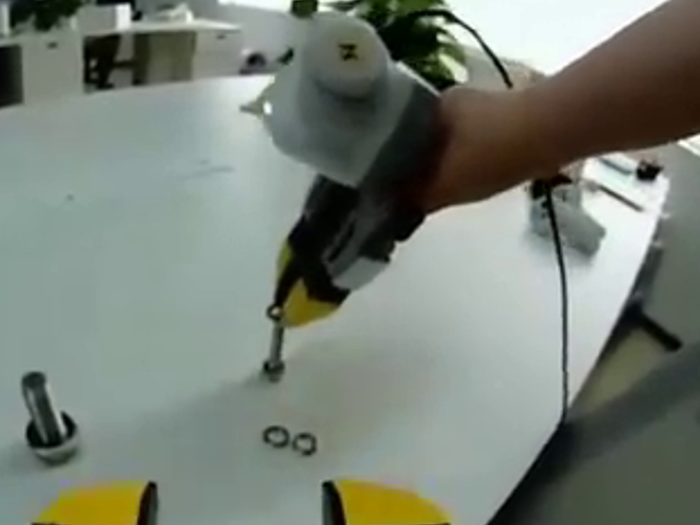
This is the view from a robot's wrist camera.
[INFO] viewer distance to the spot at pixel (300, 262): 31.0 cm.
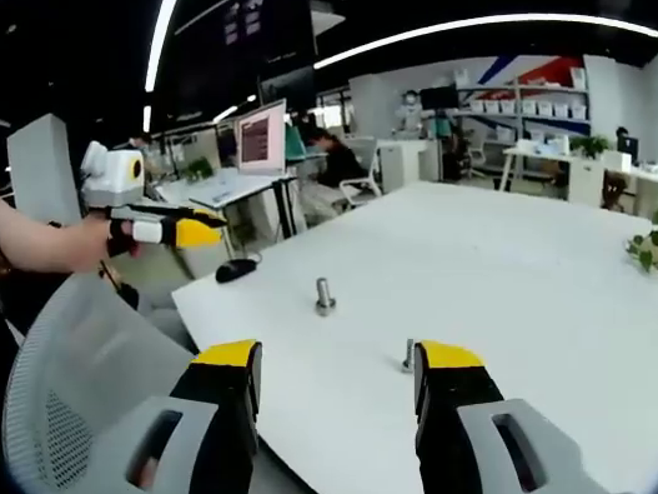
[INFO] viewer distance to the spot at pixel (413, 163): 352.8 cm.
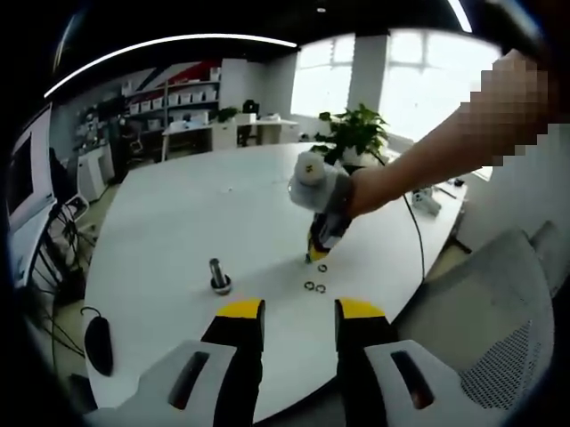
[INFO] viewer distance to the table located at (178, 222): 42.0 cm.
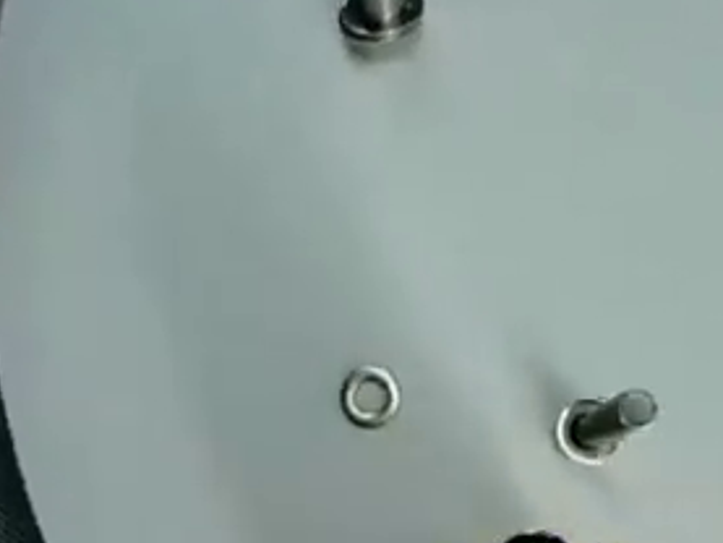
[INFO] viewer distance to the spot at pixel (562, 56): 20.7 cm.
